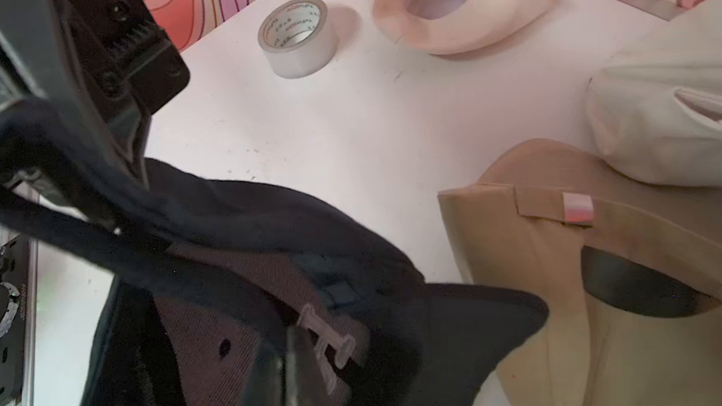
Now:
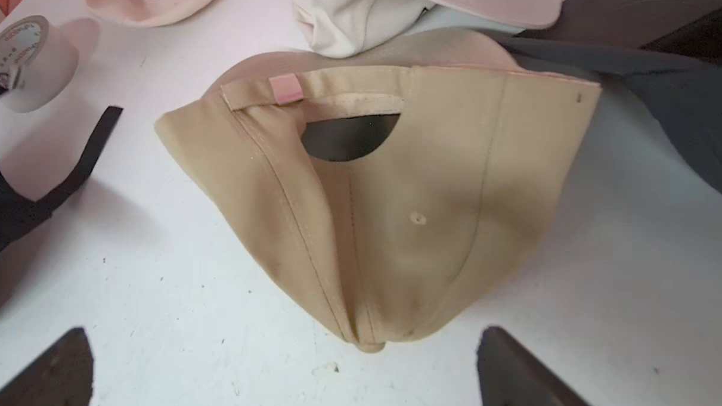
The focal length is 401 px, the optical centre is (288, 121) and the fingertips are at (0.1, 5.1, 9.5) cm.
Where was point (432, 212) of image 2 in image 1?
out of view
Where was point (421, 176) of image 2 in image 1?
out of view
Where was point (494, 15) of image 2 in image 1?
out of view
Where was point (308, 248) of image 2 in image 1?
[552, 381]
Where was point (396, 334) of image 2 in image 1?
out of view
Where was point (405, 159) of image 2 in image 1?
[704, 357]
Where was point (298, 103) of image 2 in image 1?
[585, 228]
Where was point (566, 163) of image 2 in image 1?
out of view
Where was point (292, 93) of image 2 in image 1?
[584, 217]
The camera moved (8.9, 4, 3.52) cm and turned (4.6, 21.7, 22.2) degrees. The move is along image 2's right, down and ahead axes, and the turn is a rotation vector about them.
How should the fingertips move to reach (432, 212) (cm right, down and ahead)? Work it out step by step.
Match in image 1: out of view, so can't triangulate
Depth ~ 21.9 cm
Right of the camera ~ 7.9 cm
Down from the camera ~ 4.6 cm
Offset = (right, down, depth) - fingertips = (7.9, 4.6, 21.9) - (0.1, 5.1, 9.5) = (7.8, -0.5, 12.4) cm
If I closed now, would that point be between the fingertips? no
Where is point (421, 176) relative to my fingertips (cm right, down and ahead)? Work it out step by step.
Match in image 1: out of view, so can't triangulate
Depth ~ 22.6 cm
Right of the camera ~ 7.5 cm
Down from the camera ~ 2.9 cm
Offset = (right, down, depth) - fingertips = (7.5, 2.9, 22.6) - (0.1, 5.1, 9.5) = (7.4, -2.2, 13.1) cm
If I closed now, would that point be between the fingertips? no
